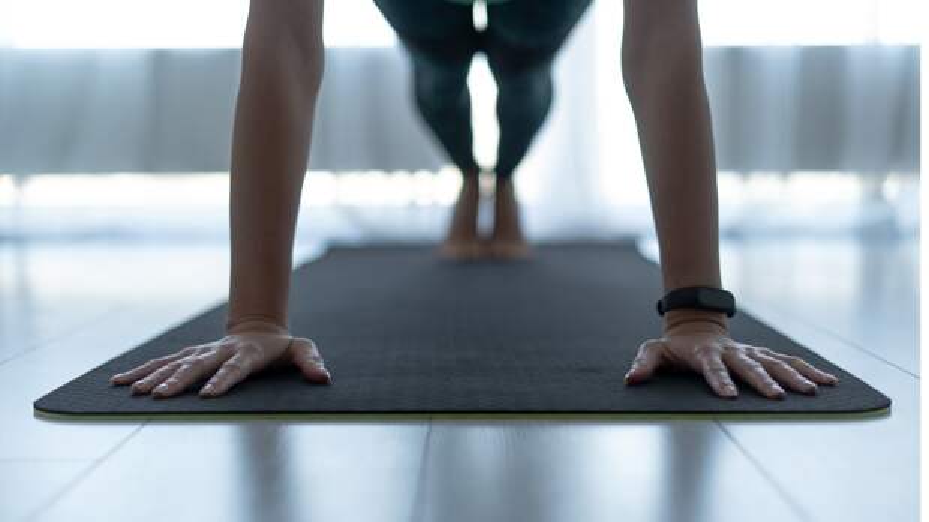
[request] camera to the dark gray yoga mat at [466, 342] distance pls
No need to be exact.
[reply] Its depth is about 118 centimetres.
